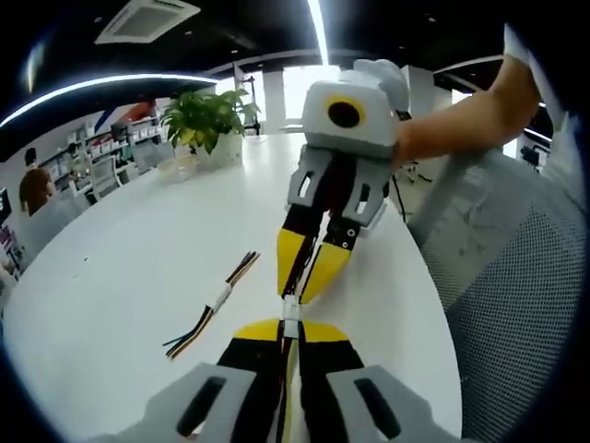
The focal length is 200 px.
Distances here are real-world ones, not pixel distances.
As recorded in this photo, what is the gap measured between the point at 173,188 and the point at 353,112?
58.5cm

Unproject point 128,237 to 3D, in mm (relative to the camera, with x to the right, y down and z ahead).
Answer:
(-335, 15, 293)

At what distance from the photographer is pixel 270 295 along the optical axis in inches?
7.34

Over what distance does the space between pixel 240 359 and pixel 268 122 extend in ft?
19.00

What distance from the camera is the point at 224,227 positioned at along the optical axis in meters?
0.30

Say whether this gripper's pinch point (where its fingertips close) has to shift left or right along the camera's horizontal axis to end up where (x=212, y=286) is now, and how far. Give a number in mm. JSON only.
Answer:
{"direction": "left", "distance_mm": 86}

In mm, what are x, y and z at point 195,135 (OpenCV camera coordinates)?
(-316, -311, 527)

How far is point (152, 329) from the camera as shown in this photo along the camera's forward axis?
142 millimetres

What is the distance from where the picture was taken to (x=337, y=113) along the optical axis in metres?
0.12

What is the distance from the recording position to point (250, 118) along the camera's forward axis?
650 millimetres

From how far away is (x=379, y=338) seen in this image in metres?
0.14

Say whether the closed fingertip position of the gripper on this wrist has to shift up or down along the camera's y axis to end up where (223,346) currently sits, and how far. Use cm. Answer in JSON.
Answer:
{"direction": "down", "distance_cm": 4.9}

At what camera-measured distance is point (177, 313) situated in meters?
0.16

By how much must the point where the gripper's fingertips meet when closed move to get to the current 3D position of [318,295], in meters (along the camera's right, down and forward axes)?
(0.028, 0.014, 0.059)

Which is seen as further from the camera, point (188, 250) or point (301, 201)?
point (188, 250)

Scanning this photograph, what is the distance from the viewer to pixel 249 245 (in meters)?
0.26

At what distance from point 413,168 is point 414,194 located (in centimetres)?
136.9

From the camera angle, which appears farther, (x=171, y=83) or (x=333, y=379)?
(x=171, y=83)

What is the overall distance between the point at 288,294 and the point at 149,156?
3.14 metres

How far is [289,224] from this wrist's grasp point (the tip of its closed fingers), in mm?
59

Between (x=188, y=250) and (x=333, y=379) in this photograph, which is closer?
(x=333, y=379)

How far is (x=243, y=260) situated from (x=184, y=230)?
15.1cm

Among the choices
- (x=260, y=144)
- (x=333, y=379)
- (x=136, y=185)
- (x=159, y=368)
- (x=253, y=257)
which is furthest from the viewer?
(x=260, y=144)

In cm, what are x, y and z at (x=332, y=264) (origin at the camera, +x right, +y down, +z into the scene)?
(2.8, 2.4, 13.2)

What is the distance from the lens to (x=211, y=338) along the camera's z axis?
143 mm

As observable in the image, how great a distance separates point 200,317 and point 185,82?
677.5 centimetres

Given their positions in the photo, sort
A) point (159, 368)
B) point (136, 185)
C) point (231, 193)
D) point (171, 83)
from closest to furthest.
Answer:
point (159, 368), point (231, 193), point (136, 185), point (171, 83)
